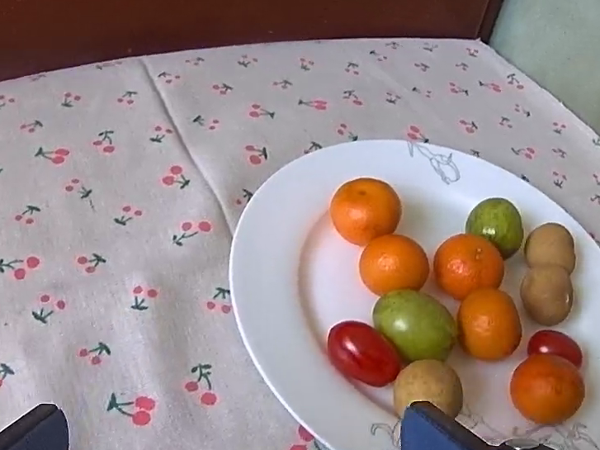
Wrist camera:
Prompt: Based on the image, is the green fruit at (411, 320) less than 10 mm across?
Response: No

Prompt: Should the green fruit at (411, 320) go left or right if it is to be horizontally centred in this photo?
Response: Left

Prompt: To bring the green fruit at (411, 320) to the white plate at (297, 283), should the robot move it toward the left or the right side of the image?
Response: Left

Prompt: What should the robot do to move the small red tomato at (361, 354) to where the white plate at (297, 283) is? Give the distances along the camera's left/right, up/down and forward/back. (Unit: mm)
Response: Left: 21 mm, up: 26 mm, forward: 36 mm

